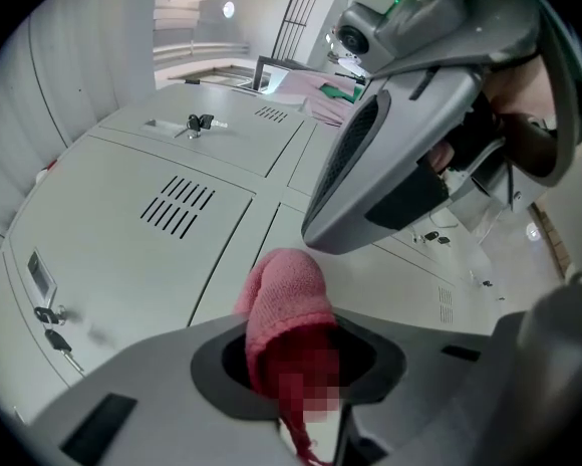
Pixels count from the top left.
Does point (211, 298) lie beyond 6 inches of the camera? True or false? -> false
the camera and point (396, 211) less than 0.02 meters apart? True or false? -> false
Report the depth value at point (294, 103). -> Seen from the camera, point (294, 103) lies at a depth of 74.2 centimeters.
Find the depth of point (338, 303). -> Point (338, 303) appears at a camera distance of 13.8 centimeters.
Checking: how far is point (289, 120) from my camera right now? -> Seen from the camera, point (289, 120) lies at a depth of 29.3 centimeters.
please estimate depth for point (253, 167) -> Measured from the camera, point (253, 167) is 19.1 centimeters away.
